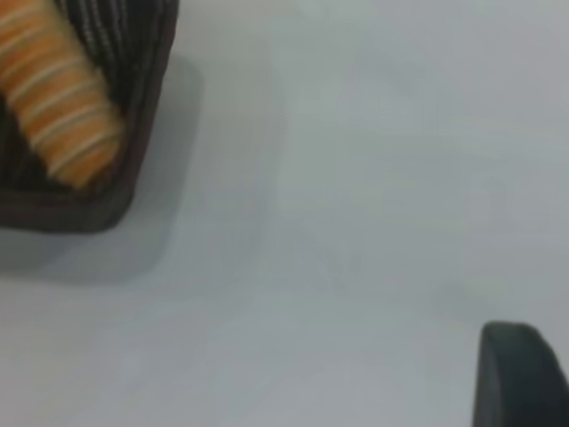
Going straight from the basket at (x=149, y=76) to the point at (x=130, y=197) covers 8.6 centimetres.
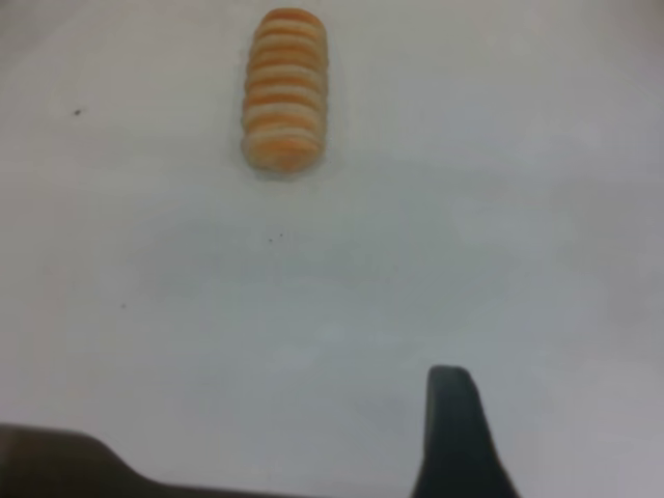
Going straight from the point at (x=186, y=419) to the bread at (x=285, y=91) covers 24.3 centimetres.
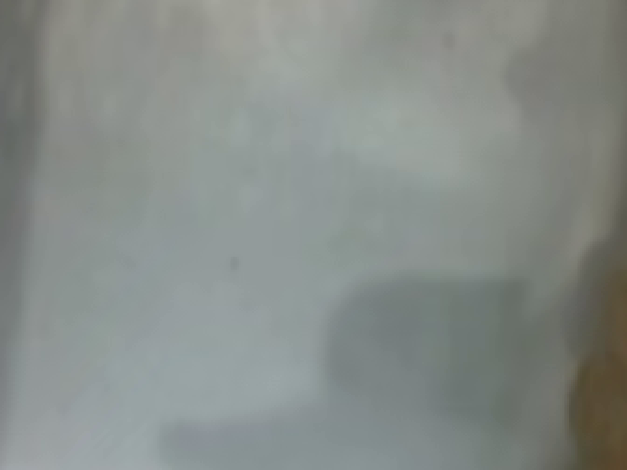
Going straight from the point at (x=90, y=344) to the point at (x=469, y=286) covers 5.1 centimetres.
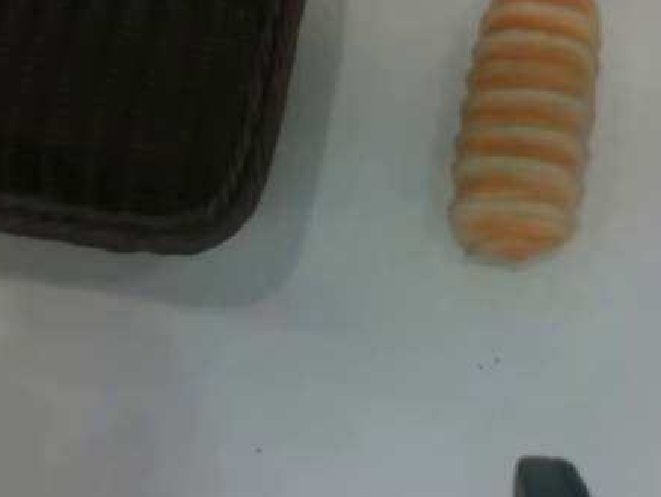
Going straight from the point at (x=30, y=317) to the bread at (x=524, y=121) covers 25.9 centimetres.
